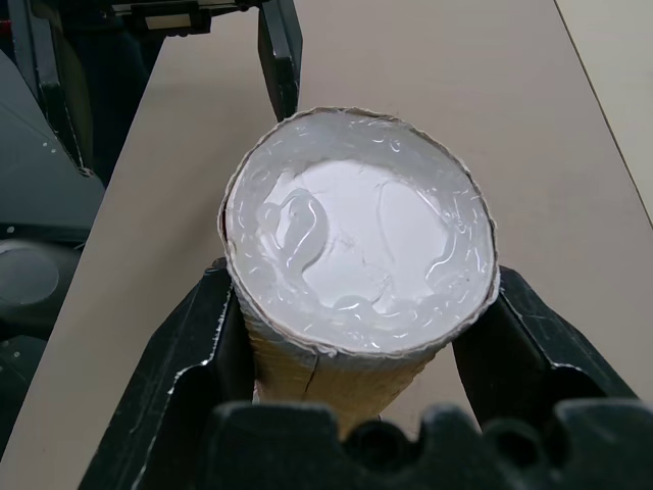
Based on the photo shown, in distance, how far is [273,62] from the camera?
0.150 m

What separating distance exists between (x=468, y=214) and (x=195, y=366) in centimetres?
5.7

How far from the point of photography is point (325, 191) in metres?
0.080

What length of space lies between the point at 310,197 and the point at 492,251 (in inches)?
1.42

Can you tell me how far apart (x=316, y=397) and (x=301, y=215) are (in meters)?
0.036

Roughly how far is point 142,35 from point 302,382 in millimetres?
184

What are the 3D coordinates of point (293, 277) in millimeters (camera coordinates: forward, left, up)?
(71, 5, -6)

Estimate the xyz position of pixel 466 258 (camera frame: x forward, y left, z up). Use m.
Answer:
(0.075, -0.027, -0.003)

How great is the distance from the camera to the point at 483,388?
78 millimetres

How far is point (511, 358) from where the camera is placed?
69 millimetres

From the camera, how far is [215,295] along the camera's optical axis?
2.89 inches

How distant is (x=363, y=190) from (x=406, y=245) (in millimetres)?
14

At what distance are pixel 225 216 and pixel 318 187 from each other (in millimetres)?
19

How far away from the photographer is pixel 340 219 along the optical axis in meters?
0.078

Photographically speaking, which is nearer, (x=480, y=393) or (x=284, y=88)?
(x=480, y=393)

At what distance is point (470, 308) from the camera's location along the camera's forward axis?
6.9cm

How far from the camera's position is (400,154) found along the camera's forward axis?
85mm

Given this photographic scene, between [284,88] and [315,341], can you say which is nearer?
[315,341]

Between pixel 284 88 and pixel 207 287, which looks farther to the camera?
pixel 284 88

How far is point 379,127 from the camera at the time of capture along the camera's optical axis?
0.283 feet

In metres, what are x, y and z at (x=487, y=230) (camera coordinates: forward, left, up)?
(0.078, -0.032, 0.003)
